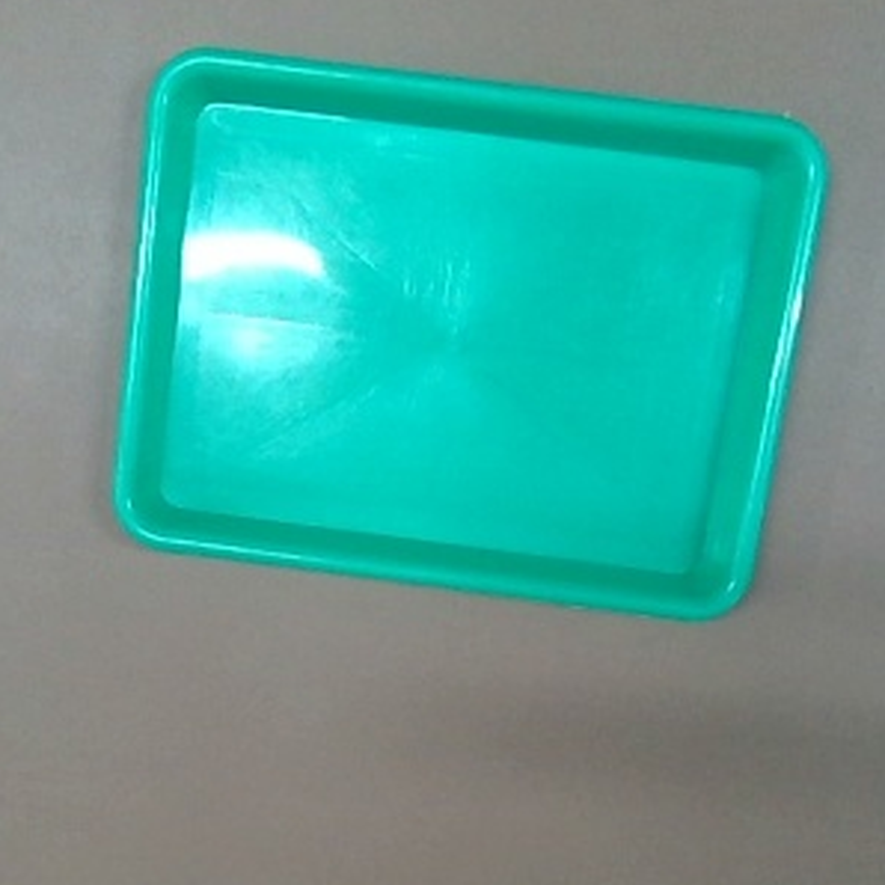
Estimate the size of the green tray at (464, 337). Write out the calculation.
Actual span ≈ 33.6 cm
Opposite edges: (134, 298), (789, 374)
Apparent span = √((789 - 134)² + (374 - 298)²) = 659 px
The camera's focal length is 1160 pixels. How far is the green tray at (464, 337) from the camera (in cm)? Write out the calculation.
Distance = focal length × actual span / apparent span = 1160 × 33.6 / 659 = 59.1 cm
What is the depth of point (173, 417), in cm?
62.6
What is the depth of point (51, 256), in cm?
61.4
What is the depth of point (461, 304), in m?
0.61
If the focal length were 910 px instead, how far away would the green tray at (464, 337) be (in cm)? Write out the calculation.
Distance = focal length × actual span / apparent span = 910 × 33.6 / 659 = 46.4 cm
